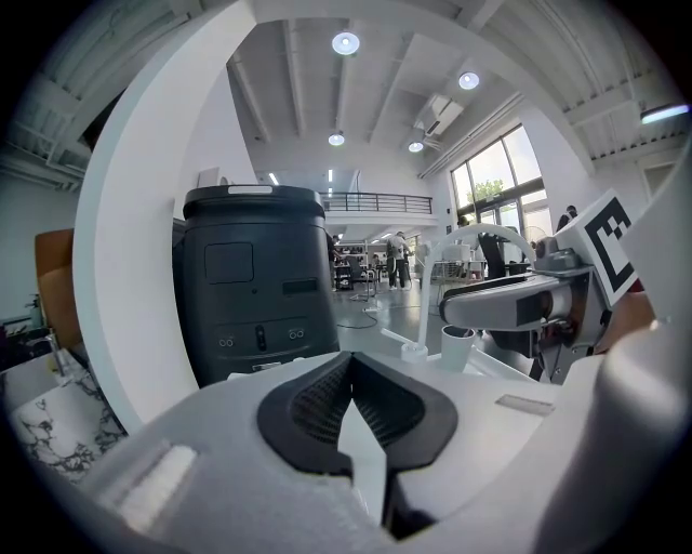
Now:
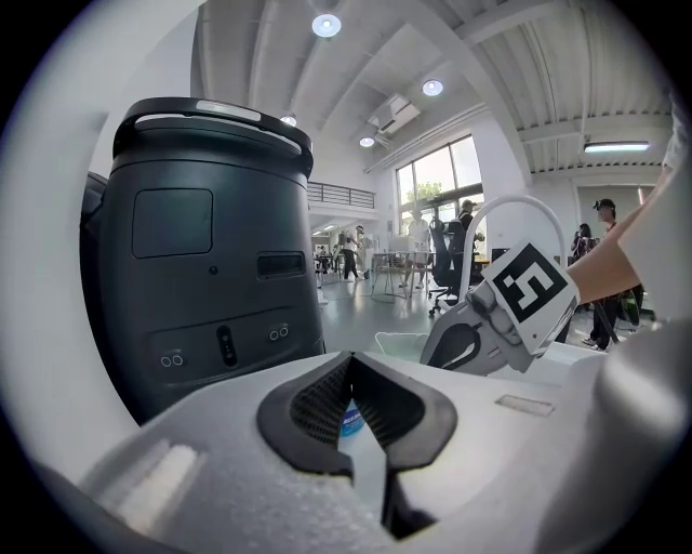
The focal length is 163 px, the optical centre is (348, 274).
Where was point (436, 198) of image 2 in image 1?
[496, 198]
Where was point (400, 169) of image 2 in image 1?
[455, 170]
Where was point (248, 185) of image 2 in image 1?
[274, 235]
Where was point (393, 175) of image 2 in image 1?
[448, 178]
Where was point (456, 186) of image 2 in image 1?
[516, 183]
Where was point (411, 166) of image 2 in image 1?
[466, 165]
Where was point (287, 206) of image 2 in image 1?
[304, 245]
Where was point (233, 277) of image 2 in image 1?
[266, 295]
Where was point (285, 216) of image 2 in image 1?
[303, 253]
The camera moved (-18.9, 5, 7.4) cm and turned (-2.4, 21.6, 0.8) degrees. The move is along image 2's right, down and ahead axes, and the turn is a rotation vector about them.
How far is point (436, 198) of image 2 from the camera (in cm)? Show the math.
In image 1: (496, 198)
Lens distortion: too large to triangulate
Depth ≈ 488.6 cm
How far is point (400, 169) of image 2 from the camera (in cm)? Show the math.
In image 1: (455, 170)
Lens distortion: too large to triangulate
Depth ≈ 583.0 cm
